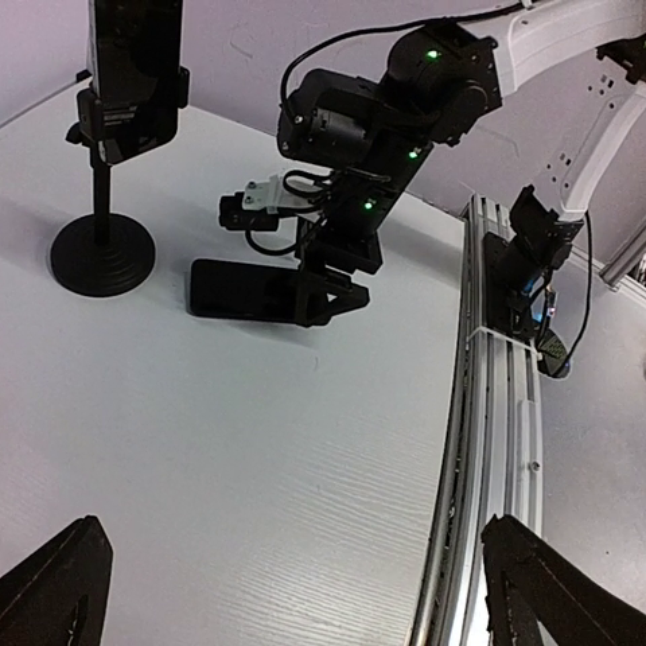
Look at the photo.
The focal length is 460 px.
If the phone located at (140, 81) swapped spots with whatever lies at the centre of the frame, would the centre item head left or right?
left

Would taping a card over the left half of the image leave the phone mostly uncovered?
no

